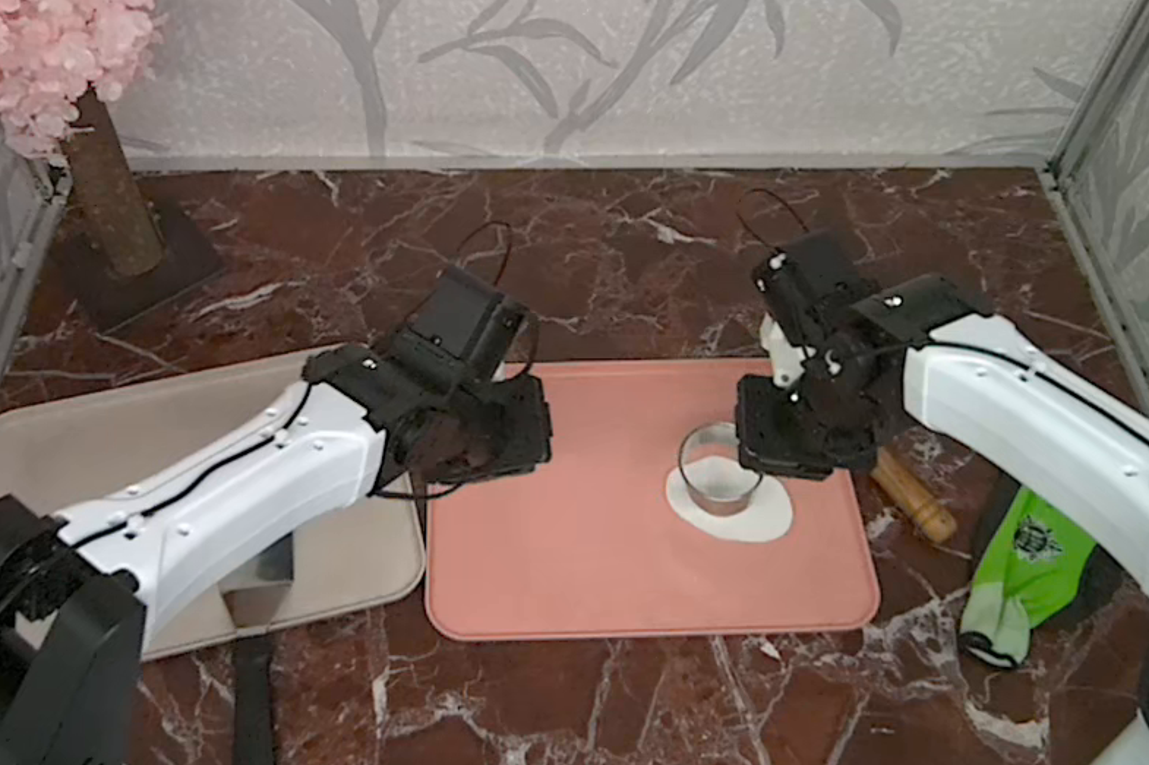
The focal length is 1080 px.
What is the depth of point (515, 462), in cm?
77.1
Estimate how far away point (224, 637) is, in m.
0.88
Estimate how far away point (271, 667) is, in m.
0.87
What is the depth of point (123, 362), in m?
1.07
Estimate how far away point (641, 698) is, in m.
0.86
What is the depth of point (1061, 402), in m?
0.55
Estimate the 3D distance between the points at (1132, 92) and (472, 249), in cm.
72.5
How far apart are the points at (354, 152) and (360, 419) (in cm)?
70.6
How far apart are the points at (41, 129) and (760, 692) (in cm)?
75.4
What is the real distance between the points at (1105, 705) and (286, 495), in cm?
69.9
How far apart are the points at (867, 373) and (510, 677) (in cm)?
41.5
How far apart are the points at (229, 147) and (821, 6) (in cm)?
68.1
